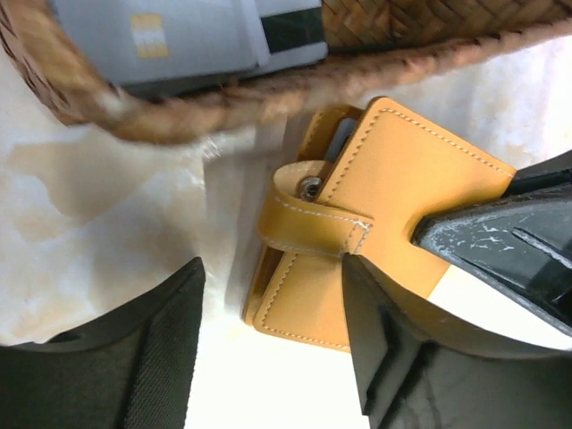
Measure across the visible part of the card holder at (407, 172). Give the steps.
True size ~ 10.5 cm
Edge pixels: (279, 336), (431, 122)
Size in the image = sqrt((431 - 279)**2 + (336 - 122)**2) = 262 px
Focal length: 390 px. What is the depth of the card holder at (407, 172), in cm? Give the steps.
Distance from the camera = focal length * true size / size in the image = 390 * 10.5 / 262 = 15.6 cm
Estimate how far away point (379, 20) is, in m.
0.171
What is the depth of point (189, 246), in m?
0.150
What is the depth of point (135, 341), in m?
0.073
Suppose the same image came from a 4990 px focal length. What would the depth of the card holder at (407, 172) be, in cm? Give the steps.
Distance from the camera = focal length * true size / size in the image = 4990 * 10.5 / 262 = 200.0 cm
